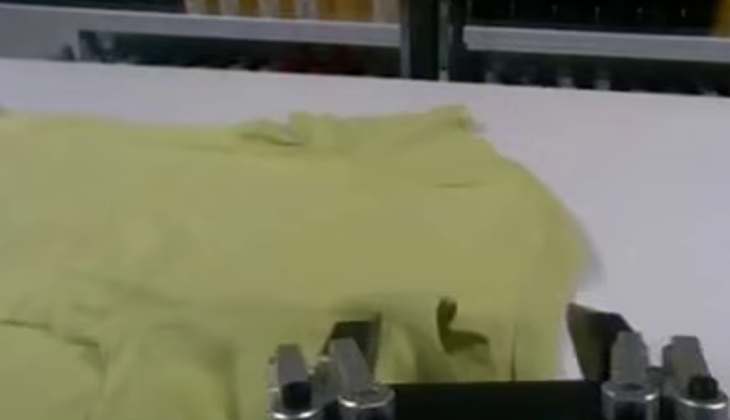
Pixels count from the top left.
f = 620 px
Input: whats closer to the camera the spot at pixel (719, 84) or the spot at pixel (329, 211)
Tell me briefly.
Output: The closer one is the spot at pixel (329, 211).
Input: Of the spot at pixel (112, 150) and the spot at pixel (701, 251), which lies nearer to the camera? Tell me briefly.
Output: The spot at pixel (701, 251) is nearer the lens.
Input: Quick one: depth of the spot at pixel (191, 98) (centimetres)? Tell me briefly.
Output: That's 59.7 cm.
